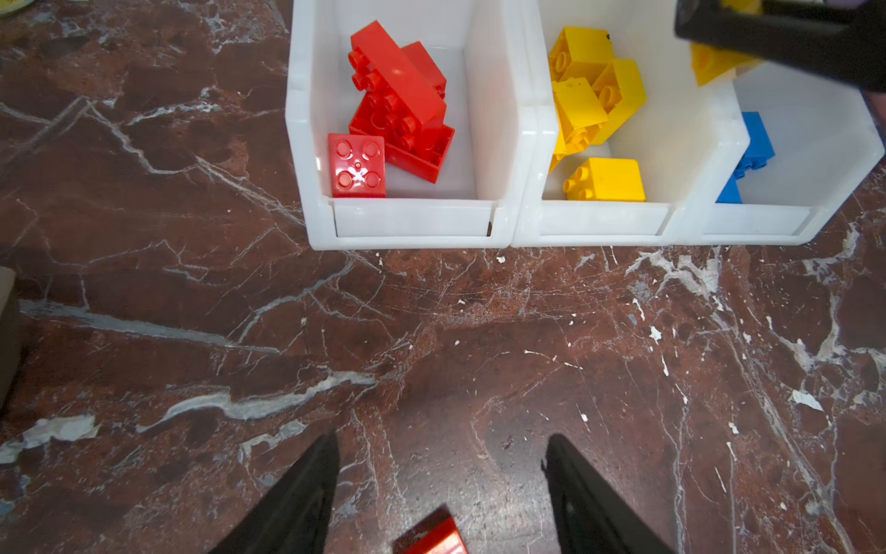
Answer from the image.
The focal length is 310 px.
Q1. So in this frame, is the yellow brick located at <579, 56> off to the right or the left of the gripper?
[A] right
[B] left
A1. A

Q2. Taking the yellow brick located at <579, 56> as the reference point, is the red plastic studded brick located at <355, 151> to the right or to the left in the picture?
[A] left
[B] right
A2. A

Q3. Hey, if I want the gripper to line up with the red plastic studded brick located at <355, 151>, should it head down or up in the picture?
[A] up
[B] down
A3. A

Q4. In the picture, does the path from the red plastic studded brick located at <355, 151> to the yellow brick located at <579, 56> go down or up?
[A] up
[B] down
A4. A

